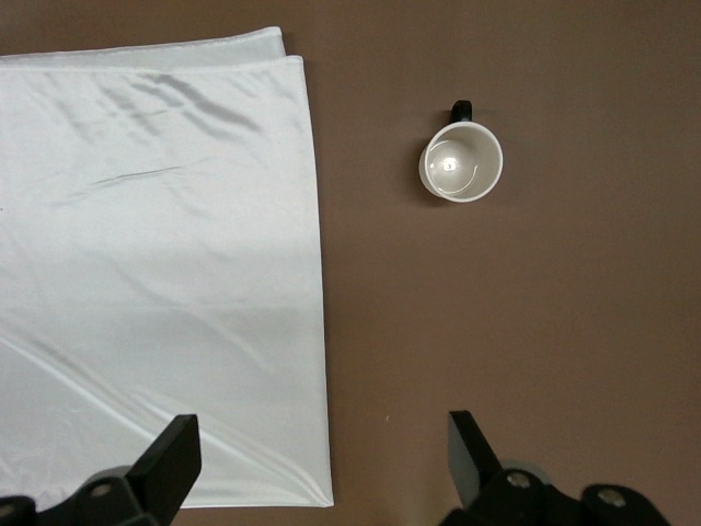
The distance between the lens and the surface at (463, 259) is 0.610 m.
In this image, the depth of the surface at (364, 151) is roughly 0.590 m.
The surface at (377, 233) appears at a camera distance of 0.607 m.
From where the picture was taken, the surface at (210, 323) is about 0.632 m away.
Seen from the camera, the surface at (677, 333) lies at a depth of 0.618 m.
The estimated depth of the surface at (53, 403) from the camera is 0.657 m.
